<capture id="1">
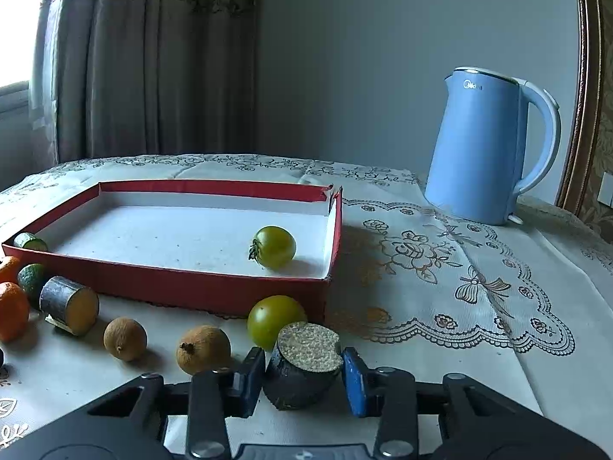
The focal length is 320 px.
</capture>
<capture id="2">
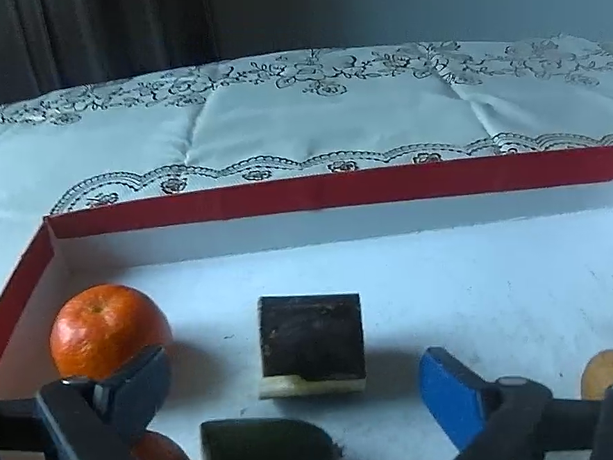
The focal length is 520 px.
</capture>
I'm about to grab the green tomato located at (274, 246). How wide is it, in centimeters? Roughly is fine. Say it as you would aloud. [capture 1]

three centimetres

